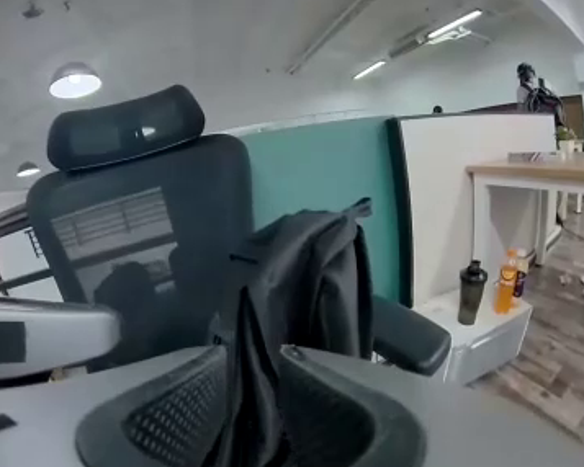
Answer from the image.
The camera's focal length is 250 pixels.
- I want to know how far point (185, 13) is from the camera.
Options: 1.31 metres | 2.58 metres | 0.67 metres
- 2.58 metres
- what's the real distance point (398, 315) to the bag at (309, 276)
Options: 0.10 metres | 0.16 metres
- 0.16 metres
- which one is more distant point (67, 337) or the bag at (309, 276)
Options: point (67, 337) | the bag at (309, 276)
- the bag at (309, 276)
- Estimate the camera's range to point (102, 62).
Options: 2.67 metres | 4.50 metres
- 2.67 metres
- How far back from the lens is point (398, 315)?
Options: 0.59 metres | 0.30 metres
- 0.30 metres
- Point (115, 77) or point (208, 88): which one is nearer the camera?
Options: point (115, 77) | point (208, 88)
- point (115, 77)
